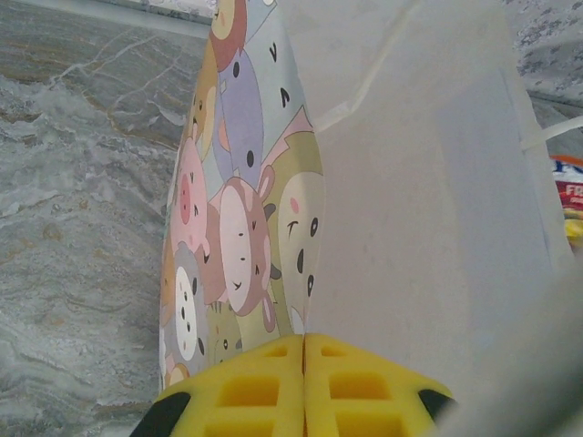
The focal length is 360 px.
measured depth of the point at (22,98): 31.8 cm
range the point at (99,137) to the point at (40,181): 6.3 cm
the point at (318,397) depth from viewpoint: 6.1 cm
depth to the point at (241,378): 7.0 cm
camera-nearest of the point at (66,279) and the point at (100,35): the point at (66,279)
